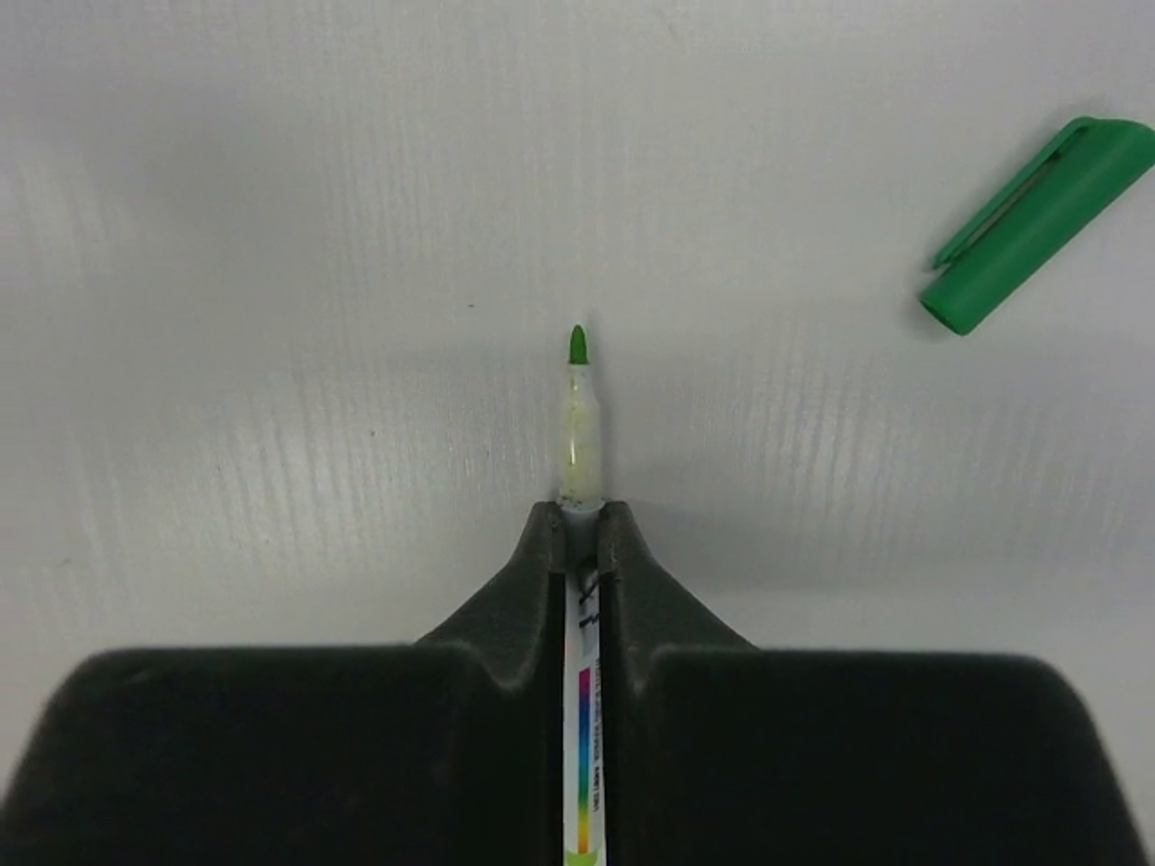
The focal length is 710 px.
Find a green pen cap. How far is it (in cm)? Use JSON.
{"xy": [1096, 157], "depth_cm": 11.4}
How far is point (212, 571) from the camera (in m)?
0.159
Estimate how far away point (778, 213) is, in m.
0.128
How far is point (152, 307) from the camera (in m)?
0.139
